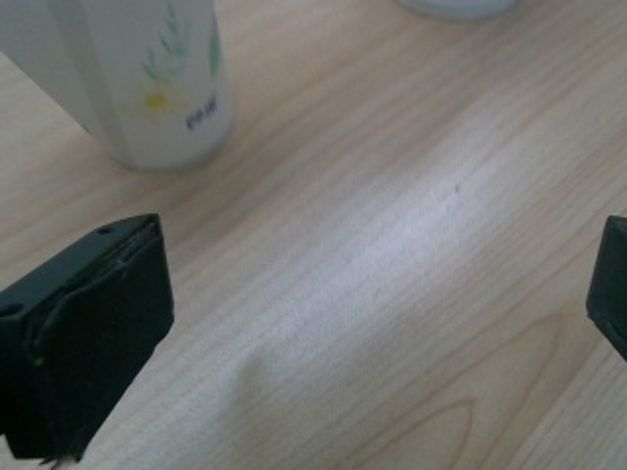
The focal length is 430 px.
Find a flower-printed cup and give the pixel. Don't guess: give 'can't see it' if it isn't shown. <136, 81>
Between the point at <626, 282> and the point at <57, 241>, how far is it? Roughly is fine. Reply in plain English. 17 cm or so.
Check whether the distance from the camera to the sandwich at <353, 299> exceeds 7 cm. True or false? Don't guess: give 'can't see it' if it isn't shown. can't see it
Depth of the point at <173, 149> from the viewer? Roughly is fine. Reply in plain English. Roughly 16 cm.
